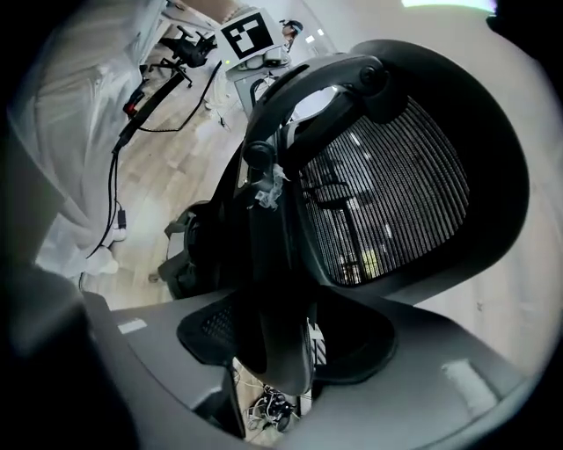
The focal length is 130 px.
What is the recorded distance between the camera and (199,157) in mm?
1113

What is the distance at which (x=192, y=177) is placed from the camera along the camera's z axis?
3.343 ft

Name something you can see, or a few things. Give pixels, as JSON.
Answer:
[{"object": "mesh panel", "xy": [388, 193]}]

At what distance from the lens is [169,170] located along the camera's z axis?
0.846 m
